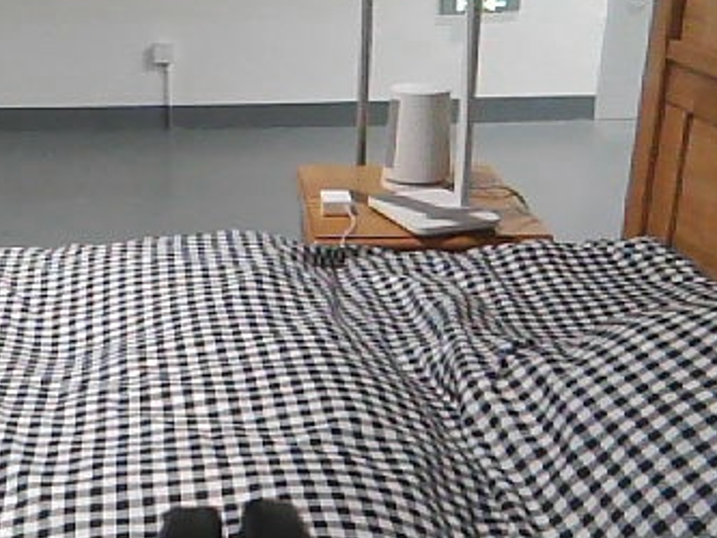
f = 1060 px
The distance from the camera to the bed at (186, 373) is 1053 millimeters.
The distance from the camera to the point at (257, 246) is 1424 millimeters.
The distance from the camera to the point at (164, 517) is 788 millimeters.
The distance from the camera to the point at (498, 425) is 1011 millimeters.
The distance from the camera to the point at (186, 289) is 1263 millimeters.
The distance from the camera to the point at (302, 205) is 1970 millimeters.
